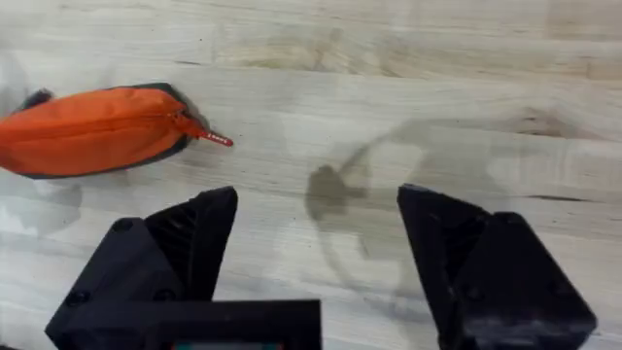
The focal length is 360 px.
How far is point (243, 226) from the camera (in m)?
0.395
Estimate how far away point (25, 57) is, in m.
0.437
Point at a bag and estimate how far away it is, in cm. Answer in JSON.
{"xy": [102, 130], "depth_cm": 32.4}
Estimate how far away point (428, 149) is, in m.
0.357
